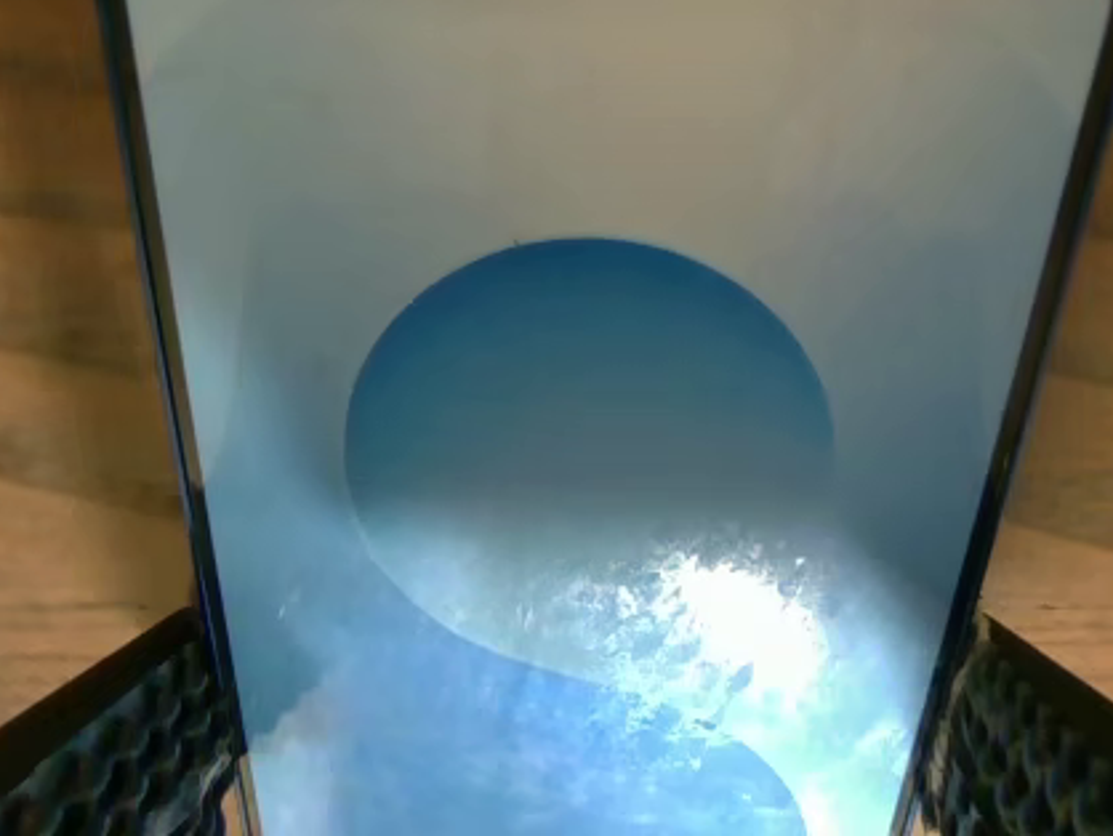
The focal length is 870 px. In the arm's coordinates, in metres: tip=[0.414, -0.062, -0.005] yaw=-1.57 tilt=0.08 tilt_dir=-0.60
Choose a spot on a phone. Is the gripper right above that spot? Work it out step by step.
Phone: pixel (611, 147)
Where the gripper would land: (581, 664)
Gap right in the picture ≈ 0.001 m
Gap up in the picture ≈ 0.057 m
Picture right, in the arm's axes = (cos(yaw), sin(yaw)) = (cos(-1.57), sin(-1.57)) = (0.001, -1.000)
Picture up, in the arm's axes = (-sin(yaw), cos(yaw)) = (1.000, 0.001)
Move = gap right · picture right + gap up · picture up = 0.001 · (0.001, -1.000) + 0.057 · (1.000, 0.001) = (0.057, -0.001) m
Goal = tip + move = (0.414, -0.062) + (0.057, -0.001) = (0.471, -0.063) m
Distance to move = √(0.057² + (-0.001)²) = 0.057 m
Lined up (within 0.02 m)? 0.057 ≥ 0.02, so no
